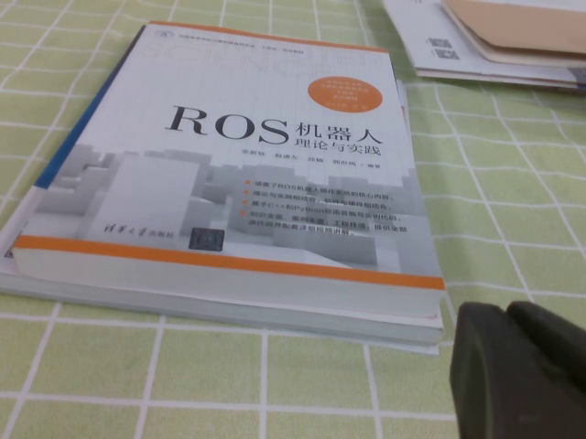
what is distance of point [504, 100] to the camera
449 mm or so.
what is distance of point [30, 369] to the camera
242 mm or so.
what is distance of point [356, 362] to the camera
249 mm or so.
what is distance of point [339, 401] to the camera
234 mm or so.
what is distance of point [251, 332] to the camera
261 mm or so.
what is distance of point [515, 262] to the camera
305 mm or so.
